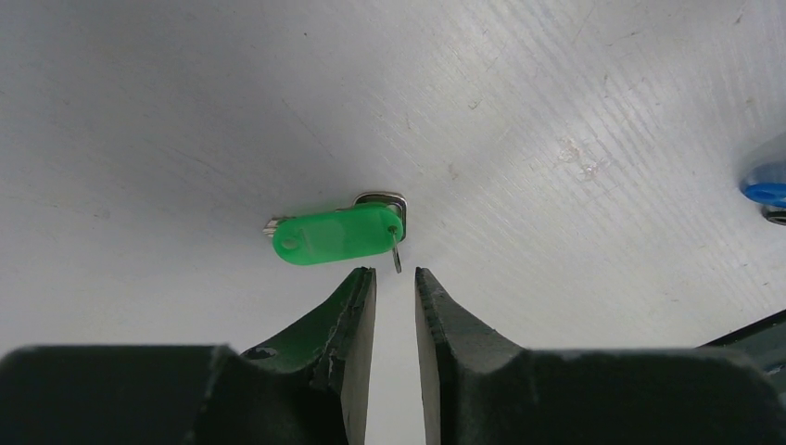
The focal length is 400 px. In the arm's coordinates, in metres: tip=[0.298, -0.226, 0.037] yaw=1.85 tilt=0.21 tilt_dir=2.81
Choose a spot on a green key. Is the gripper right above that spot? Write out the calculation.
Green key: pixel (361, 231)
Going straight down, the gripper lands at: (391, 254)
Error right in the picture ≈ -0.010 m
Error up in the picture ≈ 0.014 m
Picture right, in the arm's axes = (cos(yaw), sin(yaw)) = (cos(1.85), sin(1.85)) = (-0.276, 0.961)
Picture up, in the arm's axes = (-sin(yaw), cos(yaw)) = (-0.961, -0.276)
Move = error right × picture right + error up × picture up = -0.010 × (-0.276, 0.961) + 0.014 × (-0.961, -0.276) = (-0.011, -0.013) m
New position = tip + move = (0.298, -0.226) + (-0.011, -0.013) = (0.287, -0.239) m
Length of the move = √((-0.011)² + (-0.013)²) = 0.017 m
Lined up (within 0.02 m)? 0.017 < 0.02, so yes
